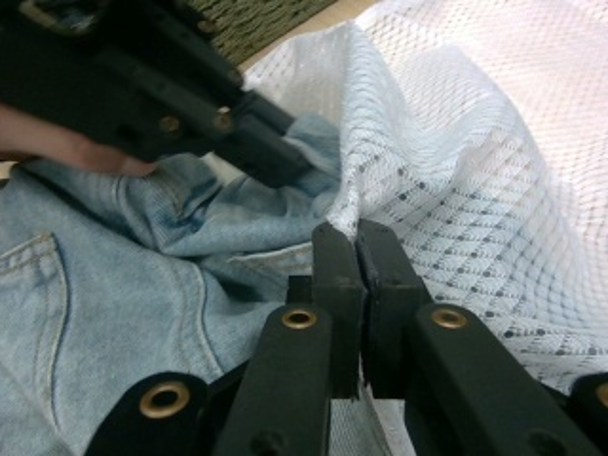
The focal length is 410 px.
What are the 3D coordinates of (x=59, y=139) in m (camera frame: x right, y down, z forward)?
(-0.079, -0.028, 0.134)

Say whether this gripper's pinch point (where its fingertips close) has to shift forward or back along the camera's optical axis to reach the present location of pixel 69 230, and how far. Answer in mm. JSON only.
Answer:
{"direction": "forward", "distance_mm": 68}

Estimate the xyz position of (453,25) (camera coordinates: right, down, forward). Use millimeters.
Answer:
(96, -130, 262)

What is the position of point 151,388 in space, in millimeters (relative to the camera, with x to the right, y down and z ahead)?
(-22, 23, 60)

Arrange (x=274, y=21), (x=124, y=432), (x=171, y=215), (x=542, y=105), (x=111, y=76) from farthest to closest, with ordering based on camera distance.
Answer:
(x=274, y=21), (x=542, y=105), (x=171, y=215), (x=111, y=76), (x=124, y=432)

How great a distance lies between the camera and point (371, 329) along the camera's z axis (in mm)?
79

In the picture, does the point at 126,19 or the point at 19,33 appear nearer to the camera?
the point at 19,33

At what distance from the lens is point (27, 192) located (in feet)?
0.613

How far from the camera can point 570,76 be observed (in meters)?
0.254

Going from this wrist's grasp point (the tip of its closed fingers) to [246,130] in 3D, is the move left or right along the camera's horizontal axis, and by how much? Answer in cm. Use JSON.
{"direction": "left", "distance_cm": 3.1}

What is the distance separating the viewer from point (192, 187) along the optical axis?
18.0 centimetres

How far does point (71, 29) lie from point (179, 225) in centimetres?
8.4

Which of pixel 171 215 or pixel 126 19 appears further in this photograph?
pixel 171 215

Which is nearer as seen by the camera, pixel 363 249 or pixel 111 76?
pixel 363 249

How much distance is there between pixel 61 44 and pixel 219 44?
19.0cm

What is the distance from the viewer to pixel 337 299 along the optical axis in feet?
0.254

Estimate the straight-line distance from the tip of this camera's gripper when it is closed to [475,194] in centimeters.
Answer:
7.9

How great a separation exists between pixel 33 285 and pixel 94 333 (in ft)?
0.114

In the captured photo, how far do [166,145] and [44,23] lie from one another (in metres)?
0.044

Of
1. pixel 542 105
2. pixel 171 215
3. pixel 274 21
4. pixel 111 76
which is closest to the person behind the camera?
pixel 111 76

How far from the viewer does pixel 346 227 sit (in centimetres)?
10.5

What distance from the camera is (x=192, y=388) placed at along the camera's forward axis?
0.198ft

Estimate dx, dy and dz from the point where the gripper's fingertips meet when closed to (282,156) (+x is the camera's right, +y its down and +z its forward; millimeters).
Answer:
(-19, -35, 41)

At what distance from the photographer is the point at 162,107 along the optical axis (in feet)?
0.415

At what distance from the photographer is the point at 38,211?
0.183 meters

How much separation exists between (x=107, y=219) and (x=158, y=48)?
77 millimetres
